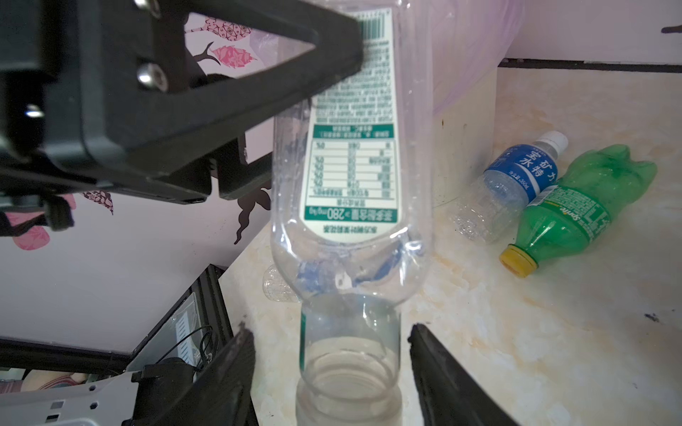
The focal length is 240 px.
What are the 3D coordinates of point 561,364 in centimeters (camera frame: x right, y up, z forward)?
(22.2, -14.6, 22.9)

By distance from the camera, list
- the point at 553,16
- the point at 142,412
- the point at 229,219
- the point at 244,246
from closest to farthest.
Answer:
the point at 142,412
the point at 553,16
the point at 229,219
the point at 244,246

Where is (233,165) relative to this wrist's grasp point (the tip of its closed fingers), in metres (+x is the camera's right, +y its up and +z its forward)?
(-0.053, 0.069, 0.039)

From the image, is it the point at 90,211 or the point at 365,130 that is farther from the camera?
the point at 90,211

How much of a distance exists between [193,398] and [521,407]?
1.005 feet

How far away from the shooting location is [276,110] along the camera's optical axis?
7.7 cm

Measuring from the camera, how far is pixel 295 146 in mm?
86

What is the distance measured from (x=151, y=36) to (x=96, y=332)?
749 millimetres

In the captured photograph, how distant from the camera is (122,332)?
572mm

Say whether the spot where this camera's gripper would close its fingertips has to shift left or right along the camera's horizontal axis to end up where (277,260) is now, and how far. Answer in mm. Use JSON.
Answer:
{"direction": "left", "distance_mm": 17}

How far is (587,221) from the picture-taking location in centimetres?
23.1

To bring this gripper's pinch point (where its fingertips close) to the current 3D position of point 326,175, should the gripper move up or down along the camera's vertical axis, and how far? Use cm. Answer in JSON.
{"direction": "up", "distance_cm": 5.9}

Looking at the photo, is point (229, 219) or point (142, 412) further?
point (229, 219)

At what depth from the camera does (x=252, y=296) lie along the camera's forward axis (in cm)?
48.4

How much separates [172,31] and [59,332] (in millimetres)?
739

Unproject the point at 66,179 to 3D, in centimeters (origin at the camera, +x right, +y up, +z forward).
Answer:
(-7.9, 0.6, 7.1)

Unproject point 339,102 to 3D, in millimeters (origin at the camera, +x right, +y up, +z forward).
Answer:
(3, 33, 85)

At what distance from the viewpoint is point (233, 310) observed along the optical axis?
494 millimetres

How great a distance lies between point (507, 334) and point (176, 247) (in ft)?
2.079

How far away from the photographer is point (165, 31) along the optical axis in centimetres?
7.0

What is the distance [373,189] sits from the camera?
79 millimetres

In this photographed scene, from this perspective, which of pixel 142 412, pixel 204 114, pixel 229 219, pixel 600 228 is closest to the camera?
pixel 204 114

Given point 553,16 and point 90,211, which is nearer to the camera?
point 553,16

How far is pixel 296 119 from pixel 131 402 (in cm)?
36.6

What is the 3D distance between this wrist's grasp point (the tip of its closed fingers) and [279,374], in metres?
0.350

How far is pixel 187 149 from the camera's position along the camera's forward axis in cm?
7.0

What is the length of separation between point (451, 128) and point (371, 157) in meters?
0.234
